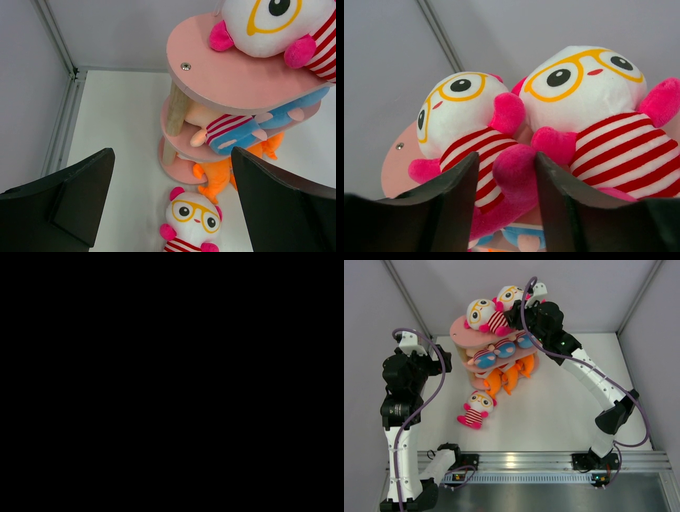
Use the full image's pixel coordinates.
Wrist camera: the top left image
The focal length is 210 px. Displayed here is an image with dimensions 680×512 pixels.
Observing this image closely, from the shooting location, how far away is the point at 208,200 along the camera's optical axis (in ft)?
1.551

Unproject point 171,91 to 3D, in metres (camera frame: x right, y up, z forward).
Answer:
(0.002, 0.050, 0.296)

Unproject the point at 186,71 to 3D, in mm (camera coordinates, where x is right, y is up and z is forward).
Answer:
(20, 67, 250)

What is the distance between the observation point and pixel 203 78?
24.7cm

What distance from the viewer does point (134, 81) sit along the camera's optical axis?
70.1 centimetres

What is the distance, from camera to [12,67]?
0.441 metres

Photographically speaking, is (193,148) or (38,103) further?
(38,103)

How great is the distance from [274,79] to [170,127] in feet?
0.611

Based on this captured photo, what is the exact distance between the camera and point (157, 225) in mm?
486

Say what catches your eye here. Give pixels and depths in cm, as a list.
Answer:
- table toy [192,218]: 42.9 cm

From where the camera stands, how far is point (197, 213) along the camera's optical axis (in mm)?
434

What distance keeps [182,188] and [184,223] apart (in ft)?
0.301

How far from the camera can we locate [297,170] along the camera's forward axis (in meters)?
0.585

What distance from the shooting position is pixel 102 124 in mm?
609

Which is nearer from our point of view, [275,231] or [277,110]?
[275,231]

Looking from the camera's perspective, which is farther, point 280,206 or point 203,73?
point 203,73

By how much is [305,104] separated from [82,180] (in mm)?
454

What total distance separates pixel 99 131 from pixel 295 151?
1.934 feet
